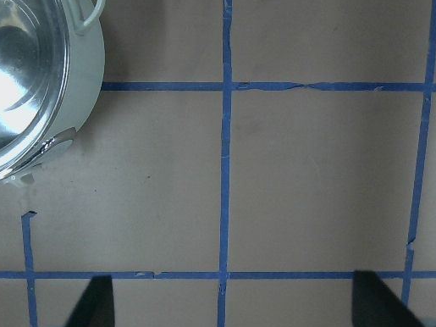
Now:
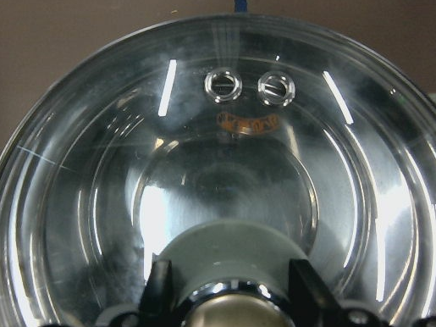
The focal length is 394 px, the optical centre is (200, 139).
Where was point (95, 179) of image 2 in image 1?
out of view
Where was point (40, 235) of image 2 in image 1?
out of view
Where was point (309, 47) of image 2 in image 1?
out of view
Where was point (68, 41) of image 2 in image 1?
out of view
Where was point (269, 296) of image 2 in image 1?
out of view
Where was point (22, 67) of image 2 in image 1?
out of view
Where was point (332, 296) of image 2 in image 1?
on the gripper
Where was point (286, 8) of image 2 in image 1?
out of view
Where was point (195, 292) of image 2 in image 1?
out of view
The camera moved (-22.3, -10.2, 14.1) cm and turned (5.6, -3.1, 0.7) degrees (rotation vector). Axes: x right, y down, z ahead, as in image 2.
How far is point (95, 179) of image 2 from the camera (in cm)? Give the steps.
In image 1: out of view, so can't triangulate
Depth ≈ 25.7 cm
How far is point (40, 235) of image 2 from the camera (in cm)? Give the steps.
In image 1: out of view, so can't triangulate
Depth ≈ 21.1 cm
